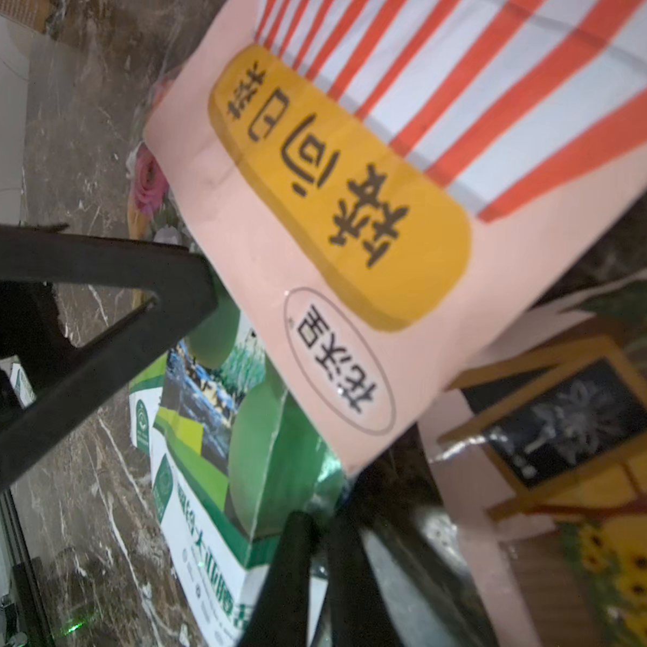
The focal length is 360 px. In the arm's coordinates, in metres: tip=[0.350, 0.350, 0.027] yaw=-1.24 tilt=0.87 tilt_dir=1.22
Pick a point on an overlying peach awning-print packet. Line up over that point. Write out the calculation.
Overlying peach awning-print packet: pixel (363, 225)
Where the gripper would land: (328, 523)
Gap right in the picture ≈ 0.023 m
Gap up in the picture ≈ 0.067 m
Picture right, in the arm's axes = (cos(yaw), sin(yaw)) = (cos(-1.24), sin(-1.24)) = (0.325, -0.946)
Picture up, in the arm's axes = (-sin(yaw), cos(yaw)) = (0.946, 0.325)
Move = gap right × picture right + gap up × picture up = 0.023 × (0.325, -0.946) + 0.067 × (0.946, 0.325) = (0.071, 0.000) m
Goal = tip + move = (0.350, 0.350) + (0.071, 0.000) = (0.421, 0.350) m
Distance to move = √(0.071² + 0.000²) = 0.071 m
Lined up before the move (within 0.02 m)? 0.071 ≥ 0.02, so no
